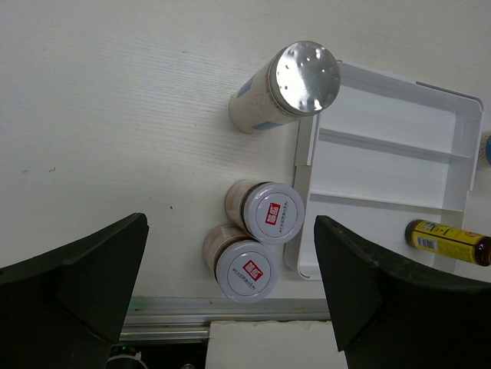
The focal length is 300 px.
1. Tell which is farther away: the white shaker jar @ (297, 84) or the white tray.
the white tray
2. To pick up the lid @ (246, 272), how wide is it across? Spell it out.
six centimetres
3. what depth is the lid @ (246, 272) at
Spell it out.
twenty-nine centimetres
